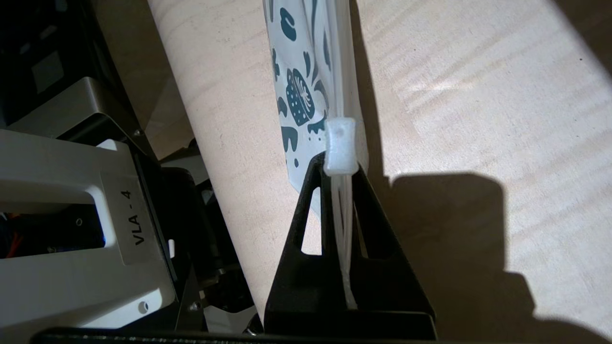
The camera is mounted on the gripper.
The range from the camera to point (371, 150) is 16 cm.
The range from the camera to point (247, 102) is 19 cm.
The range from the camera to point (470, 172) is 14 cm.
